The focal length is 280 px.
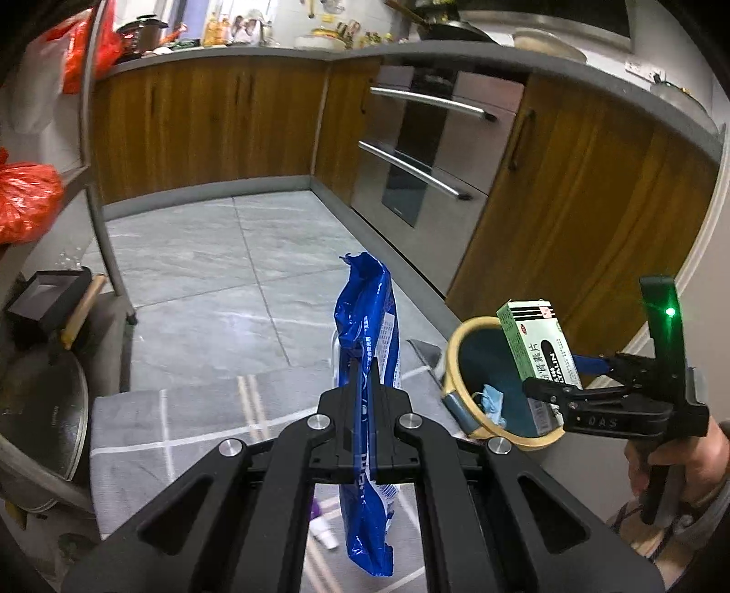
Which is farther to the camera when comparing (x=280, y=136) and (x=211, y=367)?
(x=280, y=136)

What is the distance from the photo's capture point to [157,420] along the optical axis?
0.260 meters

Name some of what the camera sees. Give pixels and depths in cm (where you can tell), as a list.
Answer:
- steel oven (424,151): 70.1 cm
- bin (461,337): 43.4 cm
- grey checked mat (182,410): 28.3 cm
- box (539,346): 22.2 cm
- metal rack (87,137)
- blue plastic wrapper (367,319): 12.6 cm

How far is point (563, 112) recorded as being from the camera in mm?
338

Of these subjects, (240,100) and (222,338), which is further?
(240,100)

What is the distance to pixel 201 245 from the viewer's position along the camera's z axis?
36.99 inches

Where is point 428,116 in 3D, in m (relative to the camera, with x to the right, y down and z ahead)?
(0.187, -0.510, 0.648)

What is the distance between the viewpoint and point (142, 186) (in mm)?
974

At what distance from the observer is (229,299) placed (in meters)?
0.768

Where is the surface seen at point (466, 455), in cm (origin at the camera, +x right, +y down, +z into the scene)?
(3.1, 4.6, 6.9)

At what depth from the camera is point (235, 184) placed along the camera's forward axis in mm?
1255

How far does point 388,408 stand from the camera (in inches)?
3.45

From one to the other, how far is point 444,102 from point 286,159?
1006 mm

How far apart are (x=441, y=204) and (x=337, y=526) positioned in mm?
727

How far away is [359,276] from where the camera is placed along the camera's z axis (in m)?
0.141

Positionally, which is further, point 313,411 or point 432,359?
point 432,359

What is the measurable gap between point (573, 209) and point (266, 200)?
1329 millimetres

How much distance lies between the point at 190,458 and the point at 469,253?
27.23 inches
